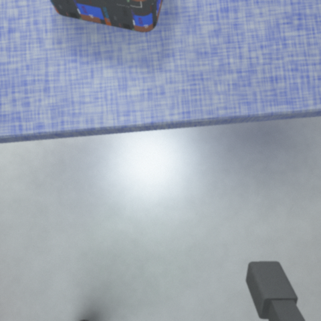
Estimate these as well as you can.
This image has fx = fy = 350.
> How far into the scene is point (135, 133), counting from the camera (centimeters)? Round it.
116 cm
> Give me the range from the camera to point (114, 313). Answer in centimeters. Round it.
110 cm
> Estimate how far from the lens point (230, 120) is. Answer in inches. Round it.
13 in
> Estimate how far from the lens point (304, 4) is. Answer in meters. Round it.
0.34 m
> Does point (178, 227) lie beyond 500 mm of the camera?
yes
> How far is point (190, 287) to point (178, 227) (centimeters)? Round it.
19 cm
